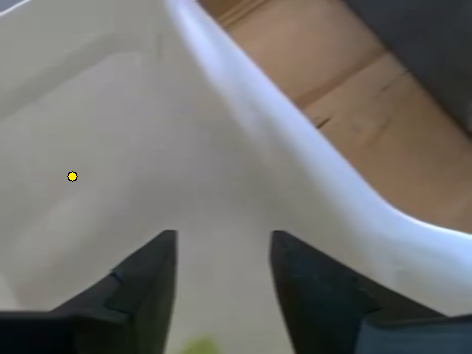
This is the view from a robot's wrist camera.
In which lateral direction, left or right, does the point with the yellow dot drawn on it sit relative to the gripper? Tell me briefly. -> Should be left.
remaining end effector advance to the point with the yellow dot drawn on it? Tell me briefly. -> Looks like 2.2 inches.
